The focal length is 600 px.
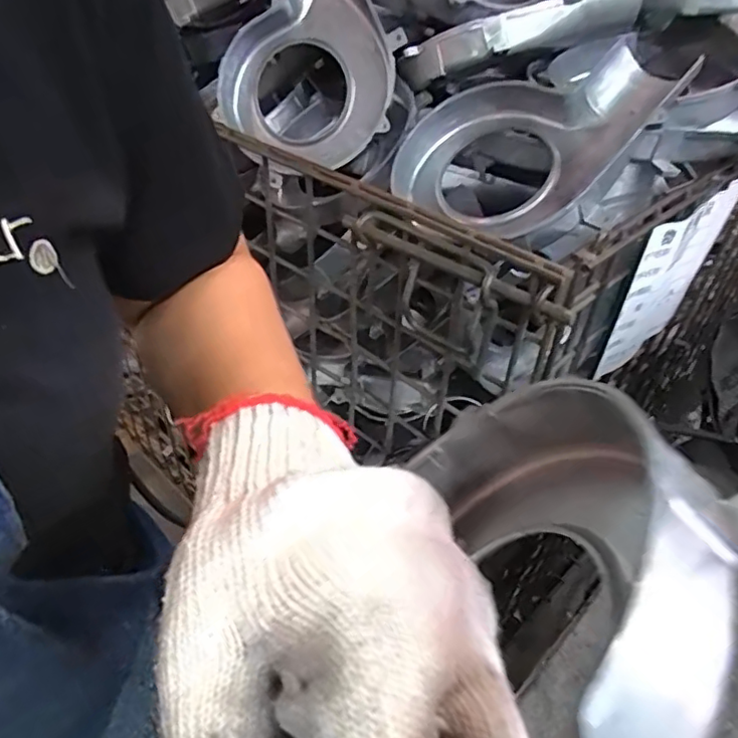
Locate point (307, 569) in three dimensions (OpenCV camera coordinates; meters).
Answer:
(-0.015, 0.048, 0.143)

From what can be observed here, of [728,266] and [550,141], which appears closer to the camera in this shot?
[550,141]

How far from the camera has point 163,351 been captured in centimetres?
27.1

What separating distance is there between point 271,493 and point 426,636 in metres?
0.054

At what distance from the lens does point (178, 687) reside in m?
0.142

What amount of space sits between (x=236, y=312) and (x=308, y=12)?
37.6cm

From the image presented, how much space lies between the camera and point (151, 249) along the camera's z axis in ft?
0.909

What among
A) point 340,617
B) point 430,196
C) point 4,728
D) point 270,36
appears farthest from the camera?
point 270,36

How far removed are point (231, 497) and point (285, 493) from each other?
0.080ft

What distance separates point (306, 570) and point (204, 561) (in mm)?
31

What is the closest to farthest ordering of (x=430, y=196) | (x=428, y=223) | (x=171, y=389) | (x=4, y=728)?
(x=4, y=728) < (x=171, y=389) < (x=428, y=223) < (x=430, y=196)

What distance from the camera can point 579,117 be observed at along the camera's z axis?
0.442 meters

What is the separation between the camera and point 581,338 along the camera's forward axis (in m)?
0.447

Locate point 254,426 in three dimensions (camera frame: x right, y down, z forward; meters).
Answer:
(-0.038, 0.019, 0.198)

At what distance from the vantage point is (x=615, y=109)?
437mm

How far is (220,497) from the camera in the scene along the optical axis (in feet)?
0.578

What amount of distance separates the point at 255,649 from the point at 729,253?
2.653 feet

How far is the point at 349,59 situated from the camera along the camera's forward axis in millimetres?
527

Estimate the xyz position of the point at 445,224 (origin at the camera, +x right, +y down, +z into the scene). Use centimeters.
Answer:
(5.1, -9.6, 40.2)

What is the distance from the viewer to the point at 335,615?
0.132 meters

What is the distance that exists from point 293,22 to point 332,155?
115 mm

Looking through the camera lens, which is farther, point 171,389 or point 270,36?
point 270,36

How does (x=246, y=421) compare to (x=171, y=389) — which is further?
(x=171, y=389)
